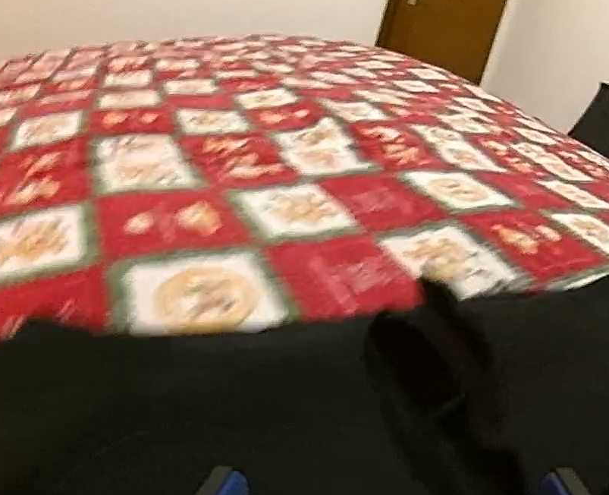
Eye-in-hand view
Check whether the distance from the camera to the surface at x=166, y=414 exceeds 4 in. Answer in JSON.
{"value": true}
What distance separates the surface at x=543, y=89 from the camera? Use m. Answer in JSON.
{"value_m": 2.55}
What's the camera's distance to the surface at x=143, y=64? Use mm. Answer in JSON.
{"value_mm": 813}
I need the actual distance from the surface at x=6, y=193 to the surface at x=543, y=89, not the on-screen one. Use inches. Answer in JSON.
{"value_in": 117}
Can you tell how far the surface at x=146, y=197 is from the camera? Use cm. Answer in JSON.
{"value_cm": 33}
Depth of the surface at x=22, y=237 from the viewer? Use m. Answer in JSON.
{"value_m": 0.26}
